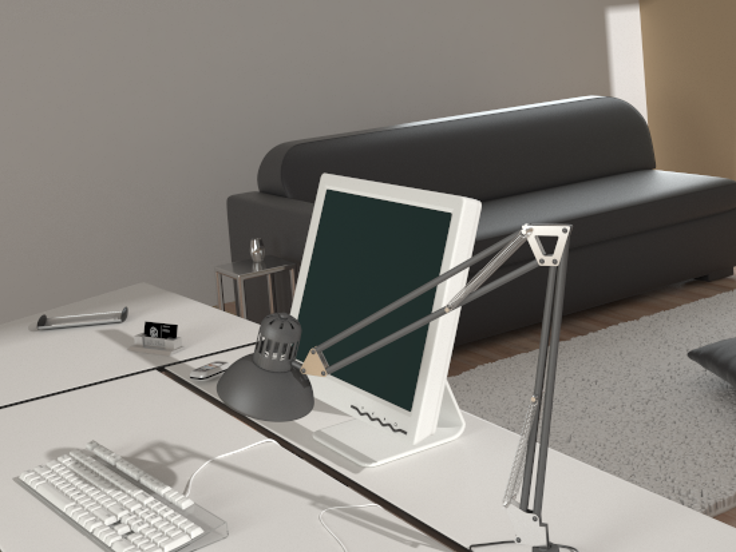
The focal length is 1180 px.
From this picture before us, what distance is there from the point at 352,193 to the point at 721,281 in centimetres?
379

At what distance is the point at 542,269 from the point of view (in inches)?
194

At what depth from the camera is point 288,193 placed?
4981 mm

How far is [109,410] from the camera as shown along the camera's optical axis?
238 cm

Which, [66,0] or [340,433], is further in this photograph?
[66,0]

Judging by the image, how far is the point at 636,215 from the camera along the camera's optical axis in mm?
5120

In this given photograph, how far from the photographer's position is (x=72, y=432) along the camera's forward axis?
2.29m

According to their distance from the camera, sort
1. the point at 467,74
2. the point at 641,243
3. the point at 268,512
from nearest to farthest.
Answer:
1. the point at 268,512
2. the point at 641,243
3. the point at 467,74

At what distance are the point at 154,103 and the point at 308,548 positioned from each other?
4.19 meters

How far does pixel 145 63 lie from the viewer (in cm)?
558

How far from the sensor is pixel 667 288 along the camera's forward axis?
550 cm

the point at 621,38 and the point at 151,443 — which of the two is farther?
the point at 621,38

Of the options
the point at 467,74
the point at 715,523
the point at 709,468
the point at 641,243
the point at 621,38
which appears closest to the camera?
the point at 715,523

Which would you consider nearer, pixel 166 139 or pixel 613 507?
pixel 613 507

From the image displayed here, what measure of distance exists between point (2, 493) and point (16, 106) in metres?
3.60

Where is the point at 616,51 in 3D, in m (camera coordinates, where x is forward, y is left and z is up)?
(7.08, -1.53, 1.36)

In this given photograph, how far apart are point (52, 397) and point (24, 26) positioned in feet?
10.6

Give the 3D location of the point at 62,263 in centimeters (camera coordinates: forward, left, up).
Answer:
(556, 140, 6)

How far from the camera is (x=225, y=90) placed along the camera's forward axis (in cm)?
582

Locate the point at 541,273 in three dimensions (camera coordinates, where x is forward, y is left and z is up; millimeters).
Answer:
(4925, -717, 11)

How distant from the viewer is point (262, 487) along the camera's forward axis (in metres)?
1.95

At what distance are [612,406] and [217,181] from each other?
2.59 meters

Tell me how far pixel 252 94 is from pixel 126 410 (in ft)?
12.2
